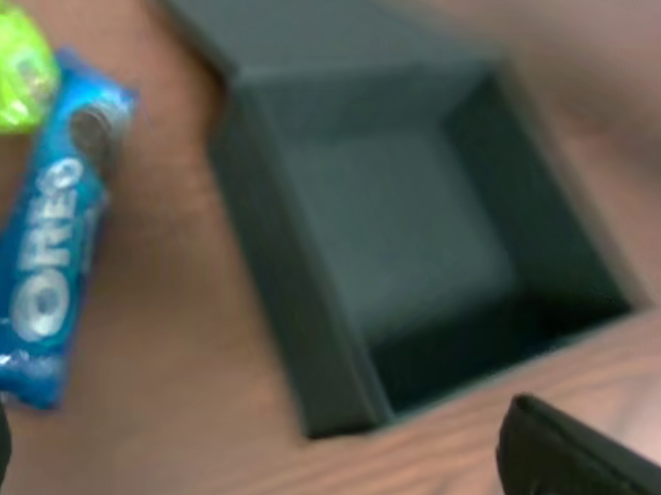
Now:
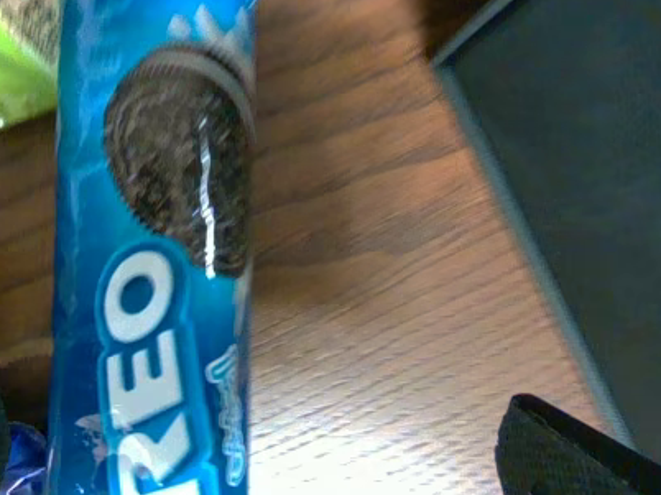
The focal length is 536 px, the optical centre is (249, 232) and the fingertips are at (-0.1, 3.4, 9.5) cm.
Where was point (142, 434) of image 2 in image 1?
[53, 224]
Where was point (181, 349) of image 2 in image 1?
[78, 198]
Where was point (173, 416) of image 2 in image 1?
[67, 223]
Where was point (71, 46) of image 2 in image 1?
[61, 98]
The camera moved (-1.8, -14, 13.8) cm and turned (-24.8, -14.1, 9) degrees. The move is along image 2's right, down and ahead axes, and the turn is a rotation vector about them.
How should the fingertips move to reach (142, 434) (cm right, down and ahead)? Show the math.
In image 1: (53, 224)
Lens distortion: small
With the camera's turn undone = (53, 224) rotated by (24.8, 14.1, -9) degrees = (165, 6)
Shift in y = 6 - 434 = -428 px
Pixels from centre = 6 - 232 = -226 px
Depth = (focal length * move down - pixels from centre * move ahead) / shift = (536 * (-14) - (-226) * 13.8) / (-428) = (-7504 - (-3118.8)) / (-428) = -4385.2 / (-428) = 10.2 cm
Right of the camera = (x - centre x) * depth / focal length = (142 - 249) * 10.2 / 536 = -2.0 cm
Down from the camera = (y - centre y) * depth / focal length = (434 - 232) * 10.2 / 536 = 3.8 cm
Offset = (right, down, depth) - fingertips = (-2.0, 3.8, 10.2) - (-0.1, 3.4, 9.5) = (-1.9, 0.4, 0.7) cm
Between the fingers? yes
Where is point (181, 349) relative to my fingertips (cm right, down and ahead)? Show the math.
In image 1: (78, 198)
Lens distortion: small
With the camera's turn undone = (78, 198) rotated by (24.8, 14.1, -9) degrees = (182, -29)
Shift in y = -29 - 349 = -378 px
Pixels from centre = -29 - 232 = -261 px
Depth = (focal length * move down - pixels from centre * move ahead) / shift = (536 * (-14) - (-261) * 13.8) / (-378) = (-7504 - (-3601.8)) / (-378) = -3902.2 / (-378) = 10.3 cm
Right of the camera = (x - centre x) * depth / focal length = (181 - 249) * 10.3 / 536 = -1.3 cm
Down from the camera = (y - centre y) * depth / focal length = (349 - 232) * 10.3 / 536 = 2.2 cm
Offset = (right, down, depth) - fingertips = (-1.3, 2.2, 10.3) - (-0.1, 3.4, 9.5) = (-1.2, -1.2, 0.8) cm
Between the fingers? maybe
